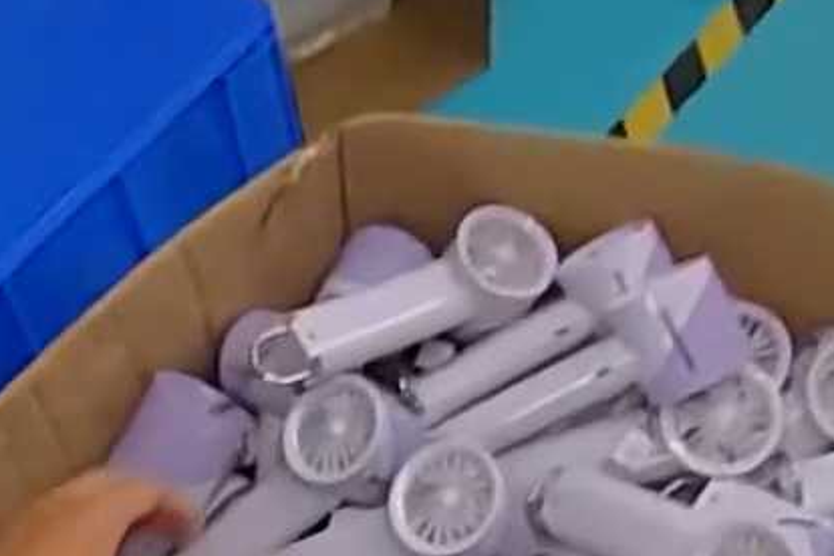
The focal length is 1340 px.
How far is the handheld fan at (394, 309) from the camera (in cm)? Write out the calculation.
Edges: (267, 385), (545, 228)
True span ≈ 18.5 cm
Span in the image = √((545 − 267)² + (385 − 228)²) = 319 px
Distance = focal length × true span ÷ span in the image = 1340 × 18.5 ÷ 319 = 77.7 cm
